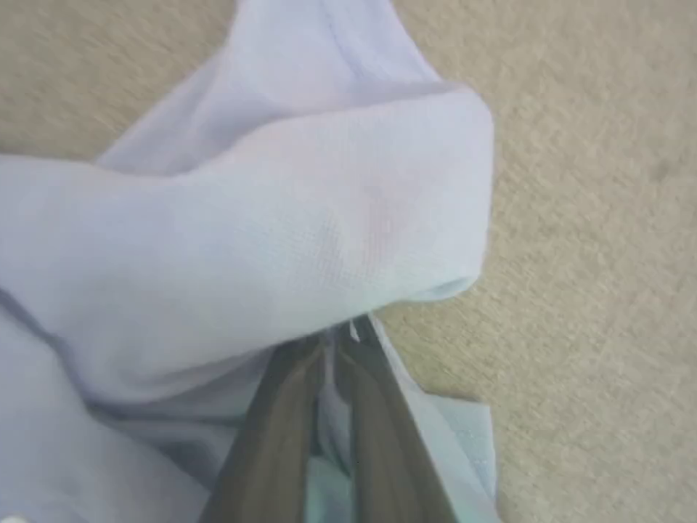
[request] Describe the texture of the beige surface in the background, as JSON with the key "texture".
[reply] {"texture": "speckled and grainy"}
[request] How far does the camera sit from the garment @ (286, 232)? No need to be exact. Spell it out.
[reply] Eighty-five millimetres.
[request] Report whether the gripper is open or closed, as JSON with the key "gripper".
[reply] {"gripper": "closed"}
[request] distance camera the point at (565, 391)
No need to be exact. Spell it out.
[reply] One hundred twenty-six millimetres.
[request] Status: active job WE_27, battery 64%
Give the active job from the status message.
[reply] WE_27
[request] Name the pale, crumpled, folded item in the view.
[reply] a piece of fabric
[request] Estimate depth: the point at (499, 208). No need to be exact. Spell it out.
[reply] One hundred twenty millimetres.
